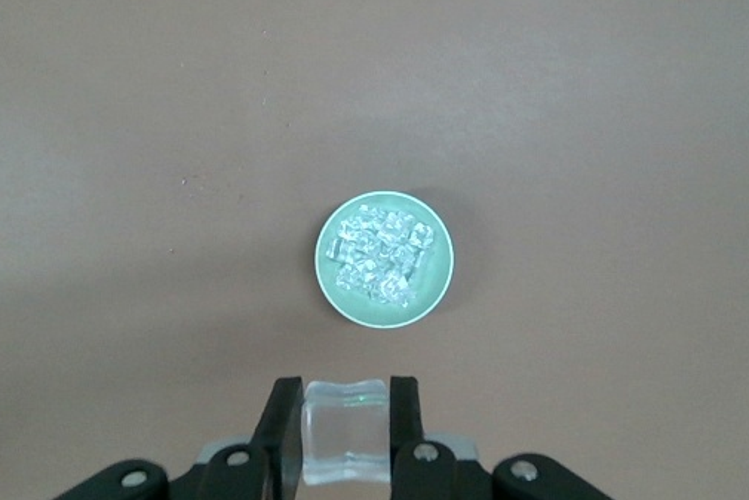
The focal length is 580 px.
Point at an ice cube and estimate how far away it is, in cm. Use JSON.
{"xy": [344, 432], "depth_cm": 16.1}
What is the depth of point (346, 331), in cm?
61.6
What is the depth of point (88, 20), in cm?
59.8
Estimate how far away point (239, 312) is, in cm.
61.5
